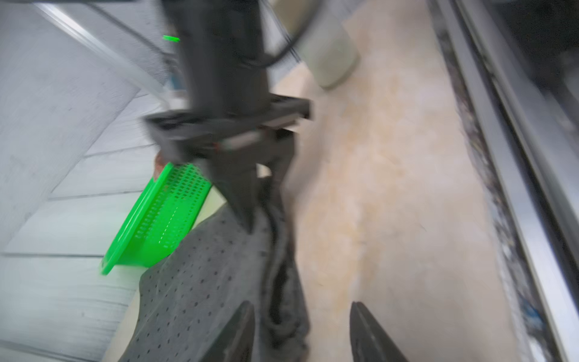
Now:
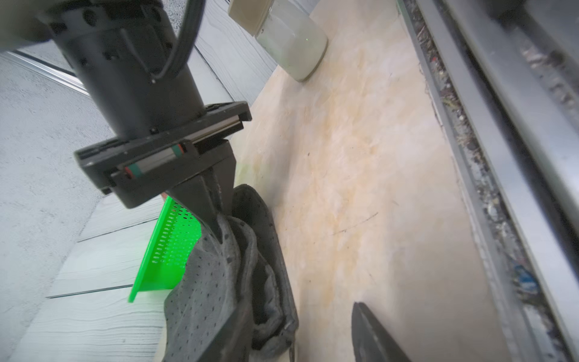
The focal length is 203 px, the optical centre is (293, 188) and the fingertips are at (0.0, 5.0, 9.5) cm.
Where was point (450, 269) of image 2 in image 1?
[474, 296]
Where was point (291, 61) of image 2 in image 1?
[321, 67]
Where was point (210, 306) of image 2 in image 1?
[203, 293]
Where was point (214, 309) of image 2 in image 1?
[209, 297]
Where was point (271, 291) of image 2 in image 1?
[289, 294]
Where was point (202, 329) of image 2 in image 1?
[190, 315]
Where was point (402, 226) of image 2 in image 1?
[427, 249]
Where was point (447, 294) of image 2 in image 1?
[469, 318]
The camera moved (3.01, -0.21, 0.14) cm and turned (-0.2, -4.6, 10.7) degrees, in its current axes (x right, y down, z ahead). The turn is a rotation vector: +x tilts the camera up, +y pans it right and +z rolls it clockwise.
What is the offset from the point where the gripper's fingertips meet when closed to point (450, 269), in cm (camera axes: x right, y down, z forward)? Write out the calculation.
In image 1: (474, 296)
Lens distortion: small
With the camera's turn undone = (474, 296) rotated by (0.2, 4.6, -10.7) degrees = (524, 264)
Disparity in x = 524 − 450 = 74 px
Pixels from centre = 524 − 293 = 231 px
Depth = (focal length × move right − pixels from centre × move ahead) ÷ disparity = (203 × 3.01 − 231 × 0.14) ÷ 74 = (611.03 − 32.34) ÷ 74 = 578.69 ÷ 74 = 7.8 cm
Right of the camera ≈ 6.1 cm
Down from the camera ≈ 2.9 cm
Offset = (right, down, depth) − fingertips = (6.1, 2.9, 7.8) − (0.0, 5.0, 9.5) = (6.1, -2.1, -1.7) cm
Is that point where the fingertips would close? no
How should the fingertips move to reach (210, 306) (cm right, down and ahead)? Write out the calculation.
In image 1: (203, 293)
Lens distortion: small
With the camera's turn undone = (203, 293) rotated by (0.2, 4.6, -10.7) degrees = (242, 302)
Disparity in x = 242 − 210 = 32 px
Pixels from centre = 242 − 293 = -51 px
Depth = (focal length × move right − pixels from centre × move ahead) ÷ disparity = (203 × 3.01 − (-51) × 0.14) ÷ 32 = (611.03 − (-7.14)) ÷ 32 = 618.17 ÷ 32 = 19.3 cm
Right of the camera ≈ -8.0 cm
Down from the camera ≈ 10.5 cm
Offset = (right, down, depth) − fingertips = (-8.0, 10.5, 19.3) − (0.0, 5.0, 9.5) = (-8.0, 5.5, 9.8) cm
Is that point where the fingertips would close? no
